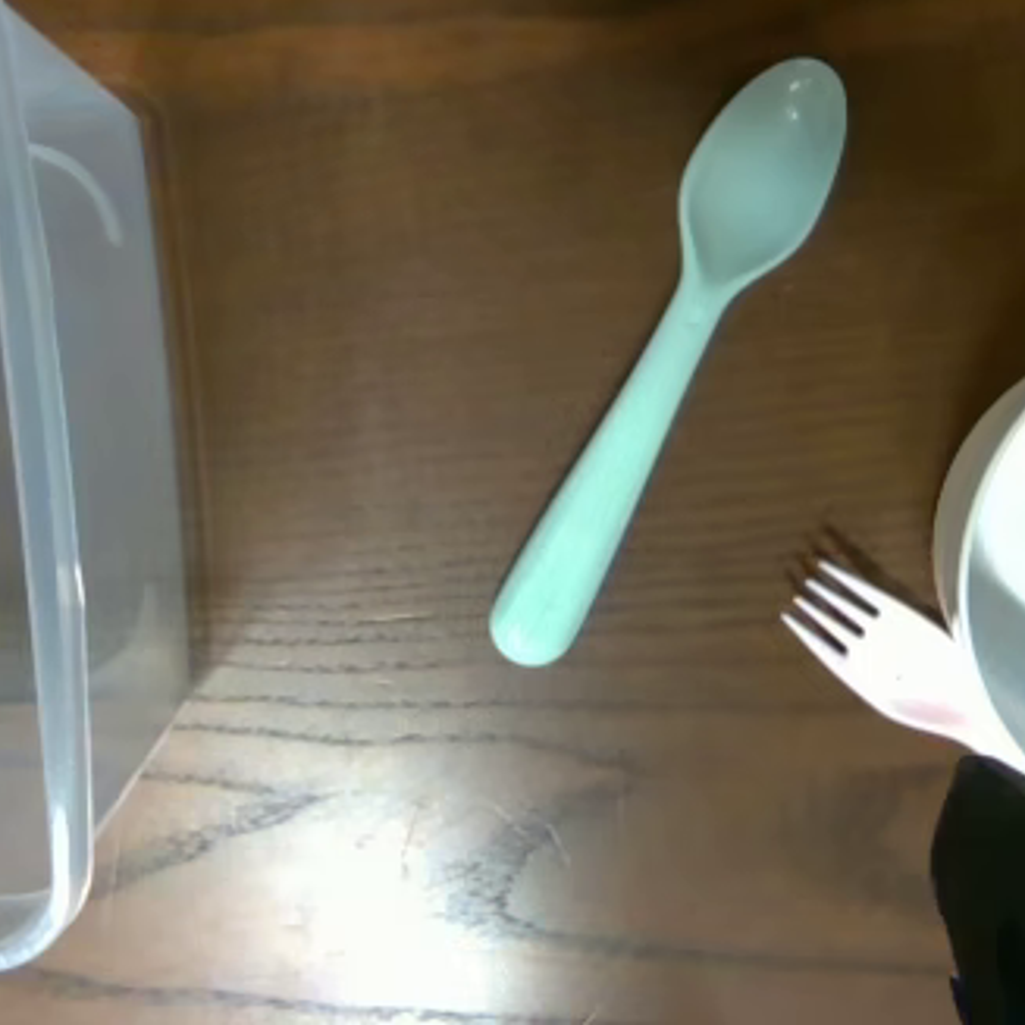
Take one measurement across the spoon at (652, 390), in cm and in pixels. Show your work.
Physical size ≈ 16.2 cm
Edge pixels: (516, 663), (816, 63)
Size in pixels = √((816 - 516)² + (663 - 63)²) = 671 px
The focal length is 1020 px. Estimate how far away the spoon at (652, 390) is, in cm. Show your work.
Distance from the camera = focal length × physical size / size in pixels = 1020 × 16.2 / 671 = 24.6 cm
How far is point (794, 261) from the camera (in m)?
0.250
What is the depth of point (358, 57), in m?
0.255
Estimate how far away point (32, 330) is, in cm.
16.7
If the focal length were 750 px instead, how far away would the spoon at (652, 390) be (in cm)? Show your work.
Distance from the camera = focal length × physical size / size in pixels = 750 × 16.2 / 671 = 18.1 cm
